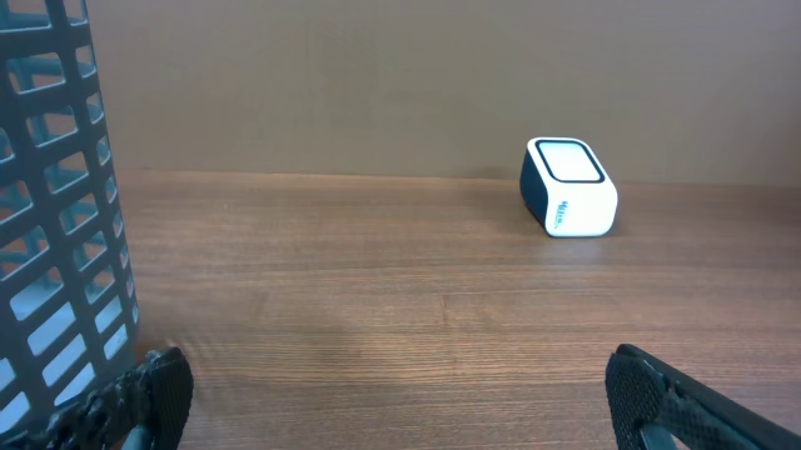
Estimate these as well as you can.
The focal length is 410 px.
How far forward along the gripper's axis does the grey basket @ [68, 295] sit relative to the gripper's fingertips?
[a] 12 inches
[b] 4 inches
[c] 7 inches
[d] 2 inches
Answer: b
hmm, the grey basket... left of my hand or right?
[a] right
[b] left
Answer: b
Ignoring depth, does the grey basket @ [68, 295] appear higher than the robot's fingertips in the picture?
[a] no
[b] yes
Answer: b
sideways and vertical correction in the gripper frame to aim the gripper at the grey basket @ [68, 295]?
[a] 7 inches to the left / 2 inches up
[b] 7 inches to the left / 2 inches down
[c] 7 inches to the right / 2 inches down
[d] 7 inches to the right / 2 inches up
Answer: b
